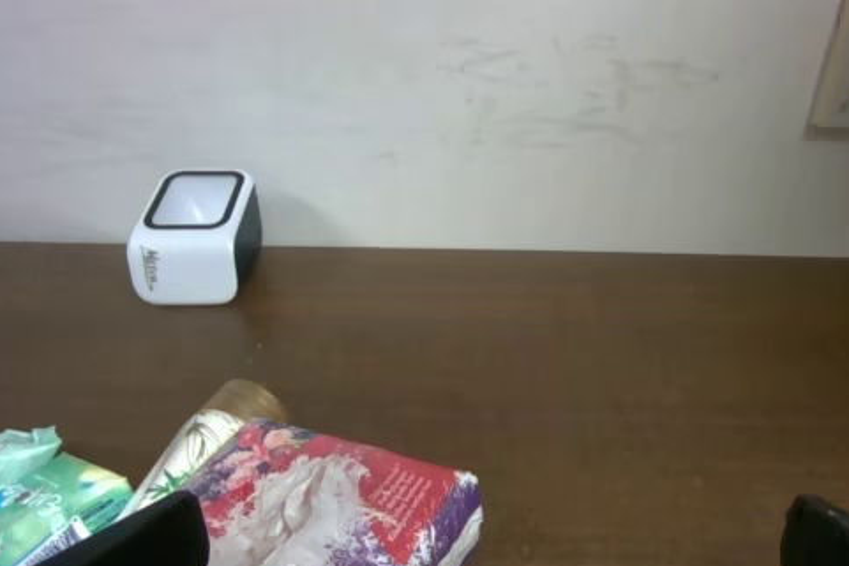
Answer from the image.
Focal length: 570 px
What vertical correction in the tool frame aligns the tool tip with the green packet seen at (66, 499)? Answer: 12.3 cm down
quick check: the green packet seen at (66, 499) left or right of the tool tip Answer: left
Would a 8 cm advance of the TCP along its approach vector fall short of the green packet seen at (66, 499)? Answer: yep
